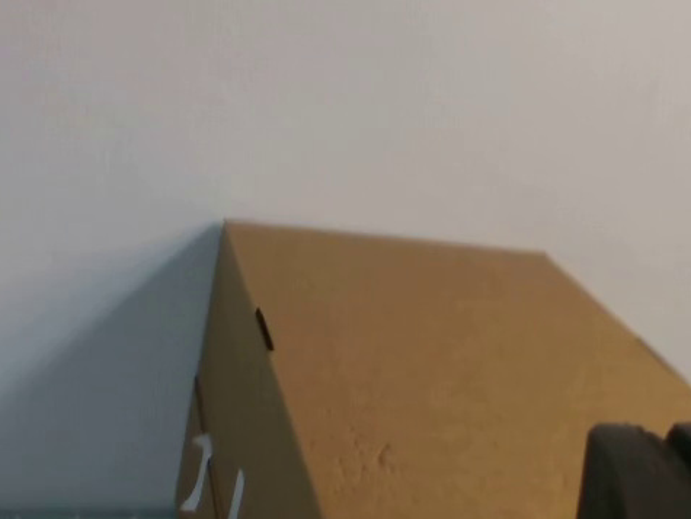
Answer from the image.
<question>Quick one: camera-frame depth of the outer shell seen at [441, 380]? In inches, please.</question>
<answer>19.3 in.</answer>
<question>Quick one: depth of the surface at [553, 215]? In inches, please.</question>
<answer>26.8 in.</answer>
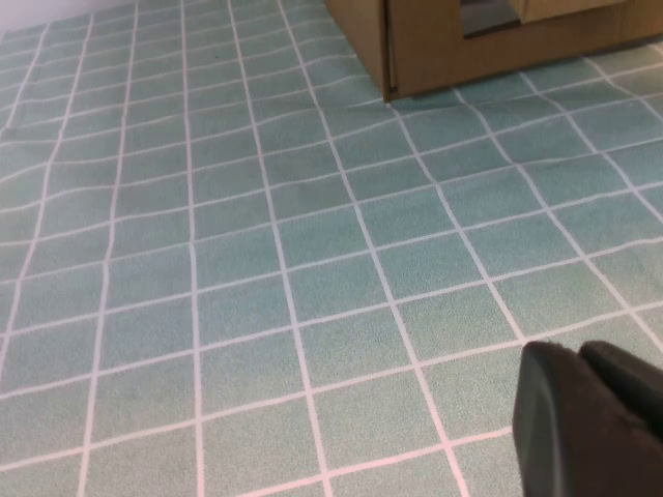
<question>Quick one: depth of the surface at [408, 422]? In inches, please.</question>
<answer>9.9 in.</answer>
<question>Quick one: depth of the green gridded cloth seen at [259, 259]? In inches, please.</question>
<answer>13.2 in.</answer>
